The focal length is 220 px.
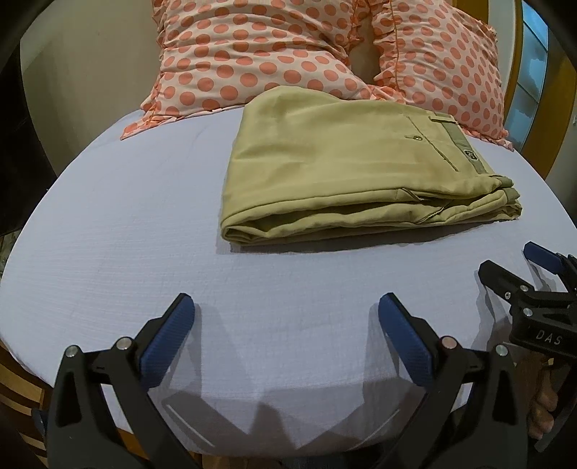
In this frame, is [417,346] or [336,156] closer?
[417,346]

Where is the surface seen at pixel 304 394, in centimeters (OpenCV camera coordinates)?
(0.8, 7.4, 8.3)

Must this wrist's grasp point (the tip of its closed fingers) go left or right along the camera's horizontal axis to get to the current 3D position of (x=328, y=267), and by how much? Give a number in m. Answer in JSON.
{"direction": "right", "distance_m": 0.025}

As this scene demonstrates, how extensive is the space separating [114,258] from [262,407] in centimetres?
14.3

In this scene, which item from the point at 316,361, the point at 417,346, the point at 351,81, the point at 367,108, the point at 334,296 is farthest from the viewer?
the point at 351,81

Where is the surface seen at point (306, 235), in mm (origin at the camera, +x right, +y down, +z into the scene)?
(11, 0, 135)

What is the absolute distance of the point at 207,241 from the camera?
0.459 feet

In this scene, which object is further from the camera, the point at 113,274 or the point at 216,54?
the point at 216,54

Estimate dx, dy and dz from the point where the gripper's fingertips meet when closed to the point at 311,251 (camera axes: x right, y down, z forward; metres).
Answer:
(0.015, -0.025, 0.005)

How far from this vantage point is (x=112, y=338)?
0.091 m

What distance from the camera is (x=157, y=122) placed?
0.297m

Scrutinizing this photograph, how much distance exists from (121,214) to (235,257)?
12.4 cm

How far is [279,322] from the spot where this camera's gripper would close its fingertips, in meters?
0.026

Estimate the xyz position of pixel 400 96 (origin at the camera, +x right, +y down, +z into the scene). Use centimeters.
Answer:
(22.7, -27.9, 33.5)

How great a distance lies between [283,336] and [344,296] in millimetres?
40

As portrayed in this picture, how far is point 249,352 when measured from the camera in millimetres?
97

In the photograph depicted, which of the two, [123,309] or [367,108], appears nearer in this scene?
[123,309]

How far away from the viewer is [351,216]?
0.124 metres

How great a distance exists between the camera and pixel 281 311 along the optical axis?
0.365 ft

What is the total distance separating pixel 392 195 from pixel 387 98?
1.197 ft

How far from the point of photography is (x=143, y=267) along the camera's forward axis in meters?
0.124

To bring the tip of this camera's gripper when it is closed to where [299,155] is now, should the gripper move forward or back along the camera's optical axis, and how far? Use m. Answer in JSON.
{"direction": "forward", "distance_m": 0.042}

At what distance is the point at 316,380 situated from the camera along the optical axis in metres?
0.088

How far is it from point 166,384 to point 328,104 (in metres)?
0.298

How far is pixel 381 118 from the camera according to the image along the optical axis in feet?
0.760

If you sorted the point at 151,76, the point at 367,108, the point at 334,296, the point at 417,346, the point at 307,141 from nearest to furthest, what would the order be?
the point at 417,346, the point at 334,296, the point at 307,141, the point at 367,108, the point at 151,76

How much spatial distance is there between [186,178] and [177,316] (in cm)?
14.2
